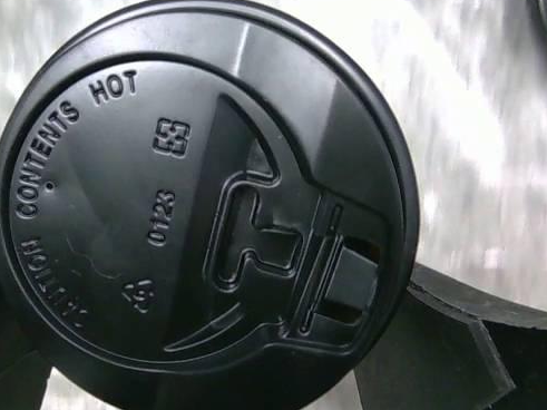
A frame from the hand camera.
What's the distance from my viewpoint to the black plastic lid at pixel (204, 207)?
8.0 centimeters
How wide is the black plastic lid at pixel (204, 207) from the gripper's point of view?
8.0 centimeters
